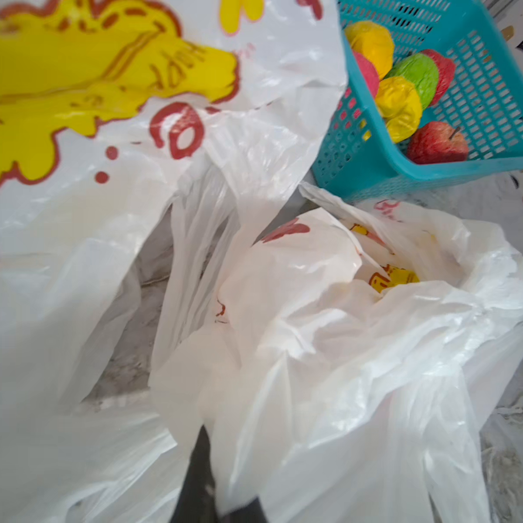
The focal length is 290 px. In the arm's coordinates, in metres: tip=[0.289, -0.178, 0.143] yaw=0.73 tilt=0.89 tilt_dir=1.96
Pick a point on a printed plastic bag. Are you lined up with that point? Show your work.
Printed plastic bag: at (64, 166)
Where the gripper would land if it went straight down: (151, 410)
Error right in the picture ≈ -0.058 m
Error up in the picture ≈ 0.080 m
Picture right, in the arm's axes = (cos(yaw), sin(yaw)) = (cos(0.73), sin(0.73)) = (0.745, 0.667)
Picture up, in the arm's axes = (-sin(yaw), cos(yaw)) = (-0.667, 0.745)
Move = error right * picture right + error up * picture up = -0.058 * (0.745, 0.667) + 0.080 * (-0.667, 0.745) = (-0.097, 0.021) m
Goal = tip + move = (0.289, -0.178) + (-0.097, 0.021) = (0.192, -0.157) m
Length of the move = sqrt((-0.097)^2 + 0.021^2) = 0.099 m
Lined up (within 0.02 m)? 0.099 >= 0.02, so no
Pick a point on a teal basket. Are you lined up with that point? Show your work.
Teal basket: at (363, 168)
Where the gripper would land if it went straight down: (151, 410)
Error right in the picture ≈ 0.160 m
Error up in the picture ≈ 0.185 m
Picture right, in the arm's axes = (cos(yaw), sin(yaw)) = (cos(0.73), sin(0.73)) = (0.745, 0.667)
Picture up, in the arm's axes = (-sin(yaw), cos(yaw)) = (-0.667, 0.745)
Move = error right * picture right + error up * picture up = 0.160 * (0.745, 0.667) + 0.185 * (-0.667, 0.745) = (-0.004, 0.245) m
Goal = tip + move = (0.289, -0.178) + (-0.004, 0.245) = (0.285, 0.067) m
Length of the move = sqrt((-0.004)^2 + 0.245^2) = 0.245 m
Lined up (within 0.02 m)? 0.245 >= 0.02, so no
